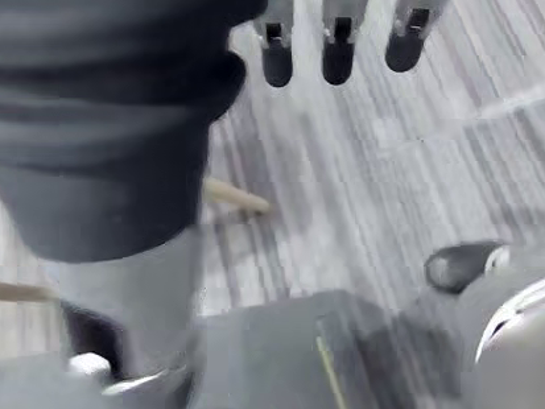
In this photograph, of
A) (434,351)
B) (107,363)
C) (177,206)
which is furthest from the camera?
(434,351)

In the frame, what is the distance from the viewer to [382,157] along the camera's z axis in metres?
0.624

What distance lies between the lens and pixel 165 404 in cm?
20.9

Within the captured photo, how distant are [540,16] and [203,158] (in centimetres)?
70.9

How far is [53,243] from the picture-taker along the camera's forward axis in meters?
0.084

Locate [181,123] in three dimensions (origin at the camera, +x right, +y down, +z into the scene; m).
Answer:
(-0.014, -0.013, 0.061)

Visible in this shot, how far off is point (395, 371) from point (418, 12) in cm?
51.8

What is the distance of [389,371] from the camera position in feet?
1.813

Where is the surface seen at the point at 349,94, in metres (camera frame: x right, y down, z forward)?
(0.133, -0.192, 0.674)

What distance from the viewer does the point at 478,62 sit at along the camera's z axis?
596 millimetres

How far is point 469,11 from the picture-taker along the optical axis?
24.43 inches

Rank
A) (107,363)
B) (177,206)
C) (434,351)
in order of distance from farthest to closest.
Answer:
(434,351) > (107,363) > (177,206)

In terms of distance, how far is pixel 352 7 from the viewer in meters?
0.155

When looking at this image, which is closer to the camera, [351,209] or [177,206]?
[177,206]

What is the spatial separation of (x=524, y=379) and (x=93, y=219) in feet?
0.716

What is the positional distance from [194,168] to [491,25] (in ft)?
2.279

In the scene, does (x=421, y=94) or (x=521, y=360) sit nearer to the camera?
(x=521, y=360)

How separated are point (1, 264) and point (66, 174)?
1.011m

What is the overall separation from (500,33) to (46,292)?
2.994ft

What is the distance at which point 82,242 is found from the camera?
83mm

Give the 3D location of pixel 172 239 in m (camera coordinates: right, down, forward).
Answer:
(-0.022, 0.008, 0.092)

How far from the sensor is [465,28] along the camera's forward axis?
61.7 centimetres

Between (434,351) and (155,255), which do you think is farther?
(434,351)
